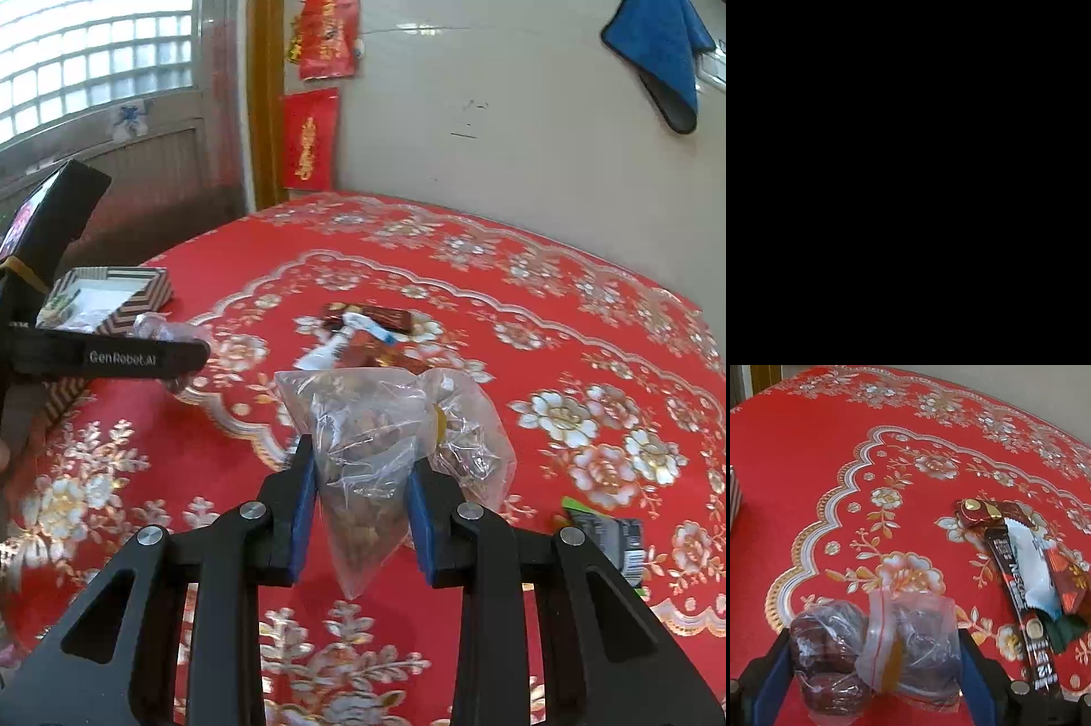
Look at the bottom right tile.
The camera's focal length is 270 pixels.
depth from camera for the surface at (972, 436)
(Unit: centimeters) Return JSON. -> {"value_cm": 35.6}
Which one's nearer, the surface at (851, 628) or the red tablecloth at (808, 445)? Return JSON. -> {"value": "surface at (851, 628)"}
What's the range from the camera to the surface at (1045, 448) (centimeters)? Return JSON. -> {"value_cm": 41.4}
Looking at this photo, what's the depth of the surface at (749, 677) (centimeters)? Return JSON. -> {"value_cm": 7.0}
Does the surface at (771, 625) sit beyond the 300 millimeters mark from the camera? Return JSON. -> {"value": false}
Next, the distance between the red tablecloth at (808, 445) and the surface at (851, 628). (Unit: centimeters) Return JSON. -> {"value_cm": 23.4}
